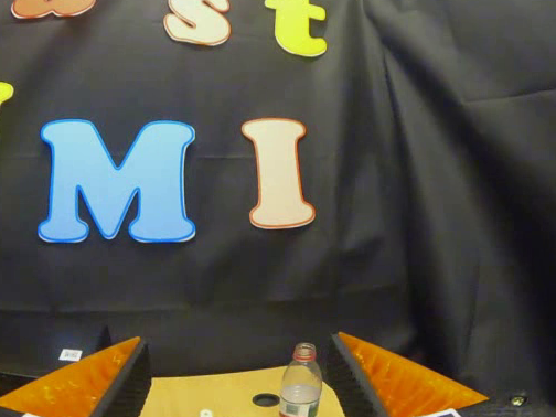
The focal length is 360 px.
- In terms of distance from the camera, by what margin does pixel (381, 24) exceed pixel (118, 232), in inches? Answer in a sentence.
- Depth difference is 11.3 inches.
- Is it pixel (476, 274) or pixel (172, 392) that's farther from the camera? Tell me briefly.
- Pixel (476, 274).
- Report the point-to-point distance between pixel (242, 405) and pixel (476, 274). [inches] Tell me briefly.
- Somewhere around 23.9 inches.
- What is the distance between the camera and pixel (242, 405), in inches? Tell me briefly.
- Looks like 21.7 inches.
